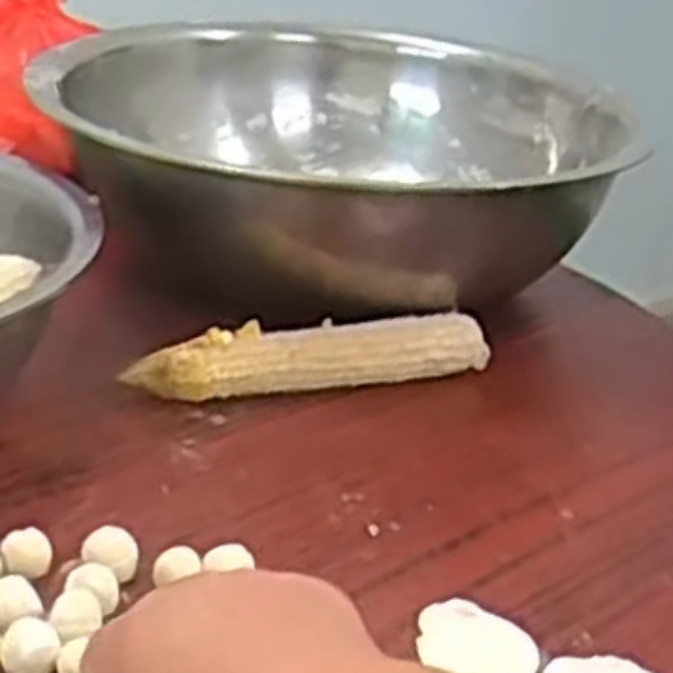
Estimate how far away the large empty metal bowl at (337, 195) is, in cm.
85.1
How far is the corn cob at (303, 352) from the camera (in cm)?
68.6
